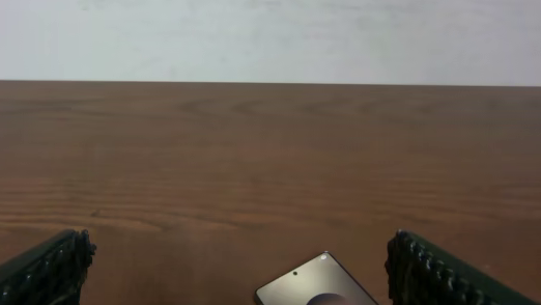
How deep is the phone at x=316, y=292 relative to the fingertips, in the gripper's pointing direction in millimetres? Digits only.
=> 105
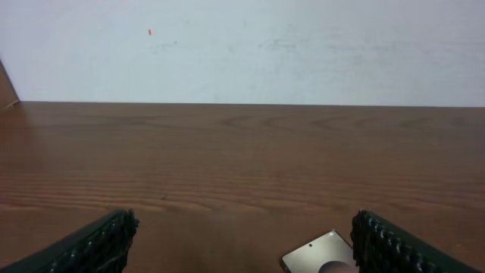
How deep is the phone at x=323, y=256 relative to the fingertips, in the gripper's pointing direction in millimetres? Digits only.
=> 103
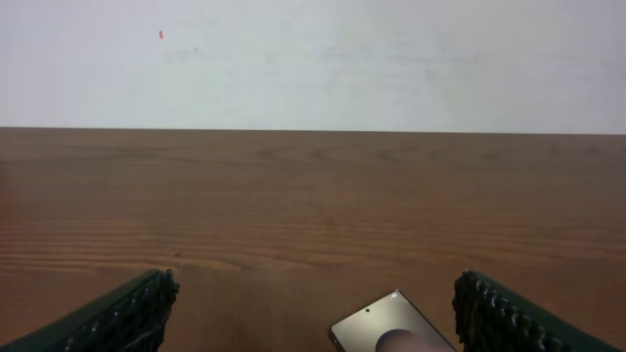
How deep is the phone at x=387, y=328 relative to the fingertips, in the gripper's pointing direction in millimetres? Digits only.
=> 105
